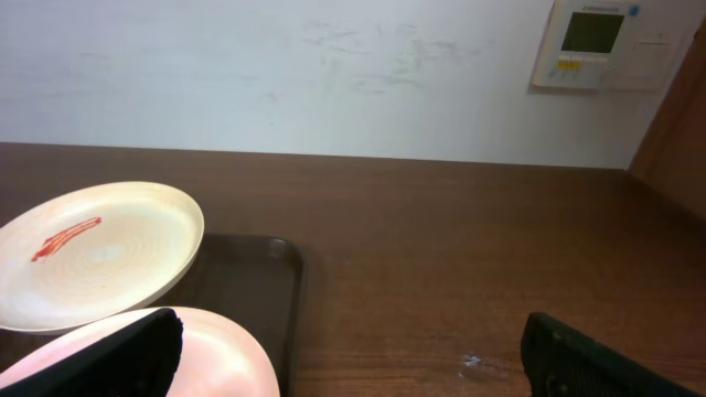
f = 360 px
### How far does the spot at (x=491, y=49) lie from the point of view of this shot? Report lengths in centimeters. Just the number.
55.0

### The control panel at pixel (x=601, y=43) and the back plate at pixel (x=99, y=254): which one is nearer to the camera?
back plate

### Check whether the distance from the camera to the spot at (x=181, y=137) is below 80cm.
yes

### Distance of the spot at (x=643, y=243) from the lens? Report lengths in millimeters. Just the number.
452

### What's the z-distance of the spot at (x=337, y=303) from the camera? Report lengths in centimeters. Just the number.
32.9

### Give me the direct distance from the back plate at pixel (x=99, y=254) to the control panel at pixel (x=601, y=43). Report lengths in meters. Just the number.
0.726

